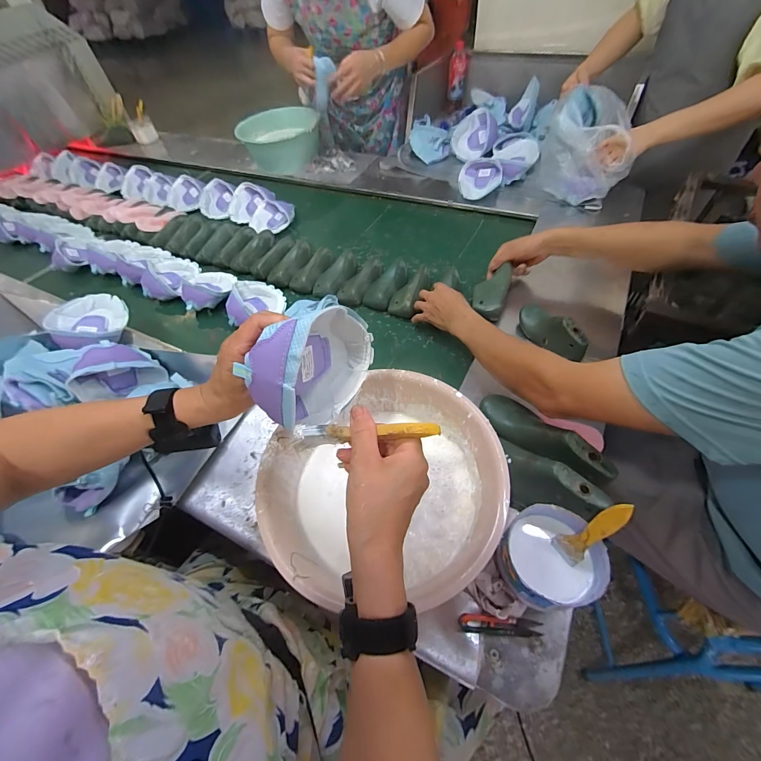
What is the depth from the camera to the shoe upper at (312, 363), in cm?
37.2
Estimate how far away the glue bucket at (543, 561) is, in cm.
41.4
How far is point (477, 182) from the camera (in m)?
1.023
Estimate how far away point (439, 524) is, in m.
0.417
